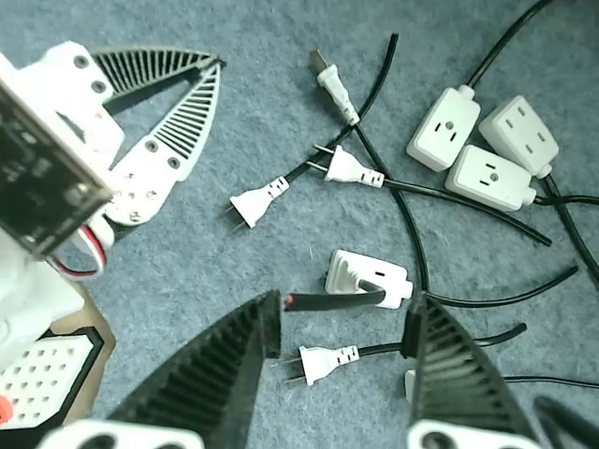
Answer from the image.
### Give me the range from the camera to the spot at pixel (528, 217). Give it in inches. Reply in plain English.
It's about 11.9 inches away.

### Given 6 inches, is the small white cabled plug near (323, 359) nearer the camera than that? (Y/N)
N

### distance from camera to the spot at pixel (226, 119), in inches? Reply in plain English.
Roughly 11.3 inches from the viewpoint.

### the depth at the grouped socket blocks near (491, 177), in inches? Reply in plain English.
It's about 11.0 inches away.

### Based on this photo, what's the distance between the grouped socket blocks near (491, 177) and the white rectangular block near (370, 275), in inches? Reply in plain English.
About 4.1 inches, straight-line.

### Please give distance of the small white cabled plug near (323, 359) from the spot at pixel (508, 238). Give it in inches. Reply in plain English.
Around 6.1 inches, point to point.

